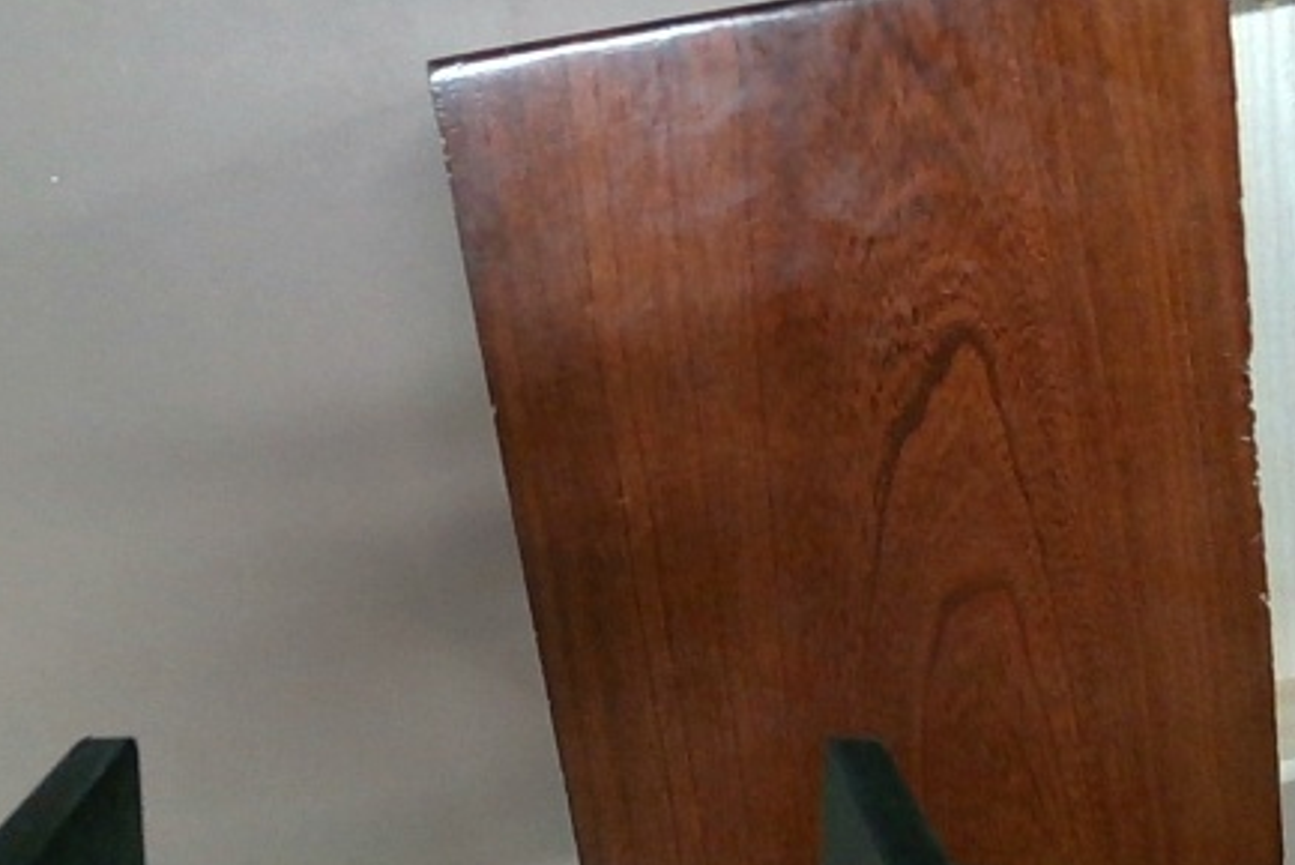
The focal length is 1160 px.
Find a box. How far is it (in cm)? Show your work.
Pixel: (877, 438)
Edges: (518, 535), (1250, 411)
Size in the image = sqrt((1250 - 518)^2 + (535 - 411)^2) = 742 px
True size: about 25.1 cm
Distance from the camera = focal length * true size / size in the image = 1160 * 25.1 / 742 = 39.2 cm
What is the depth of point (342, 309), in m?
0.577
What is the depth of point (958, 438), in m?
0.387
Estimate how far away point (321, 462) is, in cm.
58.9
